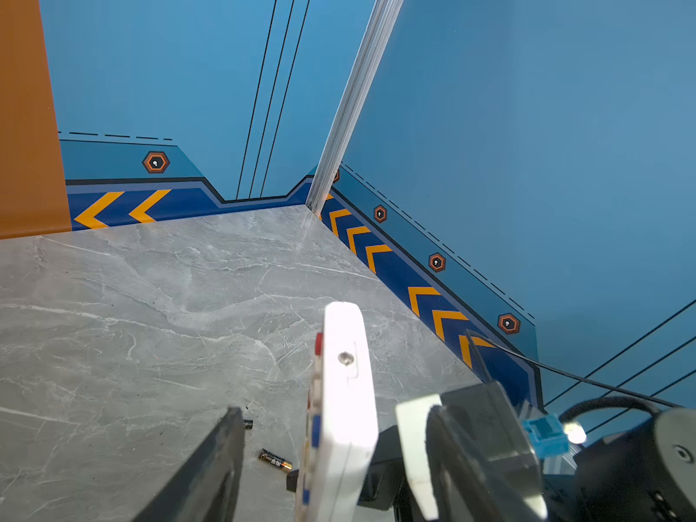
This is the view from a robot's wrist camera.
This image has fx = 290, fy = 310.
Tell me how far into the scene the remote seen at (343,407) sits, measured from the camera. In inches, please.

~3.1in.

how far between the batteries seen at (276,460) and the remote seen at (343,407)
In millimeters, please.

~363mm.

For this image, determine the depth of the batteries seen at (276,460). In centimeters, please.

~37.1cm.

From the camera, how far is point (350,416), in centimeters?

~7.8cm.

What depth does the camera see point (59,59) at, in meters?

~0.377m.

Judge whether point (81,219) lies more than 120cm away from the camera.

Nope.

